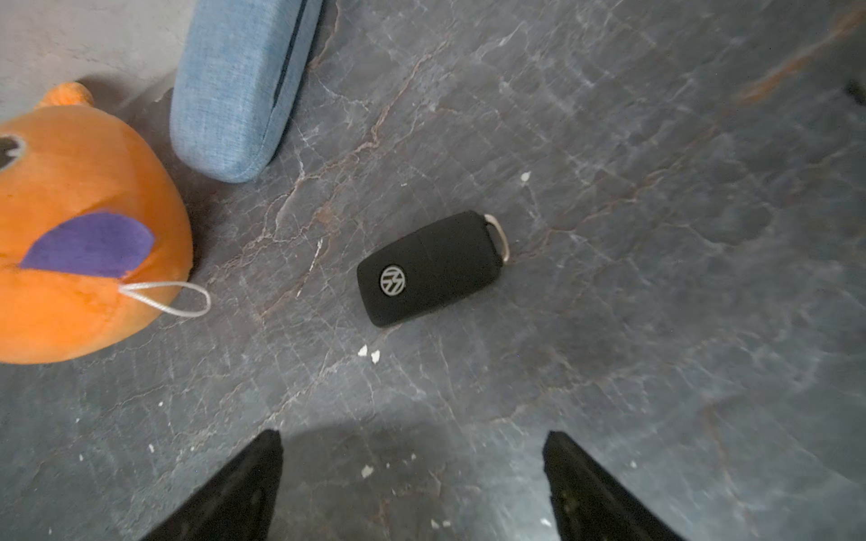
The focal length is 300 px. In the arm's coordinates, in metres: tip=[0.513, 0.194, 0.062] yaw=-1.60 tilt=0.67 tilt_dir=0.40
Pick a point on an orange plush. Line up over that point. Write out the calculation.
Orange plush: at (80, 224)
Spot straight below the gripper: (450, 404)
Error right in the image ≈ -0.129 m
Error up in the image ≈ 0.068 m
Image right, in the arm's axes = (cos(yaw), sin(yaw)) = (cos(-1.60), sin(-1.60)) = (-0.029, -1.000)
Image up, in the arm's axes = (-sin(yaw), cos(yaw)) = (1.000, -0.029)
Move = error right × image right + error up × image up = -0.129 × (-0.029, -1.000) + 0.068 × (1.000, -0.029) = (0.072, 0.127) m
New position = tip + move = (0.513, 0.194) + (0.072, 0.127) = (0.585, 0.321) m
Length of the move = √(0.072² + 0.127²) = 0.146 m
Lined up before moving (within 0.02 m)? 0.146 ≥ 0.02, so no
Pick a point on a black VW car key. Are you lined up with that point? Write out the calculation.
Black VW car key: at (429, 269)
Spot straight below the gripper: (450, 404)
Error right in the image ≈ -0.005 m
Error up in the image ≈ 0.055 m
Image right, in the arm's axes = (cos(yaw), sin(yaw)) = (cos(-1.60), sin(-1.60)) = (-0.029, -1.000)
Image up, in the arm's axes = (-sin(yaw), cos(yaw)) = (1.000, -0.029)
Move = error right × image right + error up × image up = -0.005 × (-0.029, -1.000) + 0.055 × (1.000, -0.029) = (0.055, 0.003) m
New position = tip + move = (0.513, 0.194) + (0.055, 0.003) = (0.568, 0.197) m
Length of the move = √(0.055² + 0.003²) = 0.055 m
Lined up (within 0.02 m)? 0.055 ≥ 0.02, so no
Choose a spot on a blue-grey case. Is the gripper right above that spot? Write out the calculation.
Blue-grey case: at (240, 84)
Spot straight below the gripper: (450, 404)
Error right in the image ≈ -0.097 m
Error up in the image ≈ 0.143 m
Image right, in the arm's axes = (cos(yaw), sin(yaw)) = (cos(-1.60), sin(-1.60)) = (-0.029, -1.000)
Image up, in the arm's axes = (-sin(yaw), cos(yaw)) = (1.000, -0.029)
Move = error right × image right + error up × image up = -0.097 × (-0.029, -1.000) + 0.143 × (1.000, -0.029) = (0.146, 0.093) m
New position = tip + move = (0.513, 0.194) + (0.146, 0.093) = (0.659, 0.287) m
Length of the move = √(0.146² + 0.093²) = 0.173 m
Lined up (within 0.02 m)? 0.173 ≥ 0.02, so no
